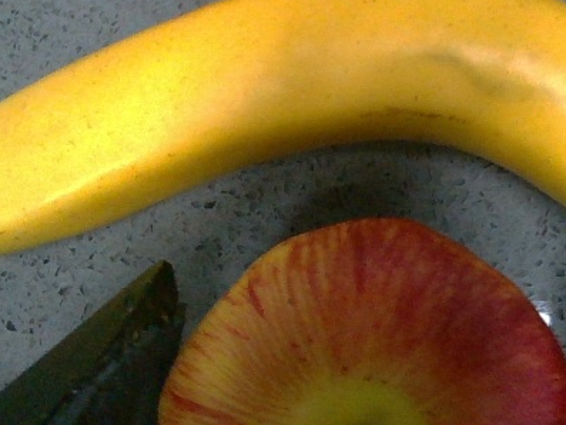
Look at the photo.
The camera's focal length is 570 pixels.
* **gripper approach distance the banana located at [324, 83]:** 1.4 inches.
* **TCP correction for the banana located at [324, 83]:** Left: 0.6 inches; up: 0.8 inches.
